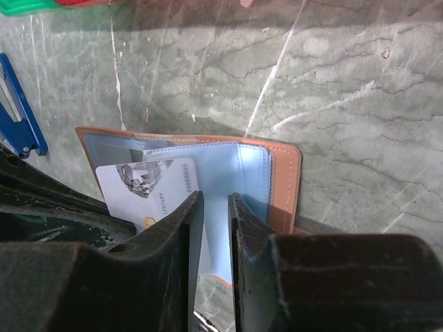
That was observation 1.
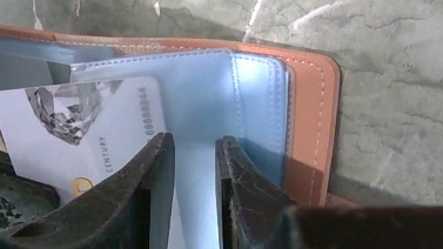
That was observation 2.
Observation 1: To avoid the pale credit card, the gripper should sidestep right.
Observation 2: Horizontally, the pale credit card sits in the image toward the left.
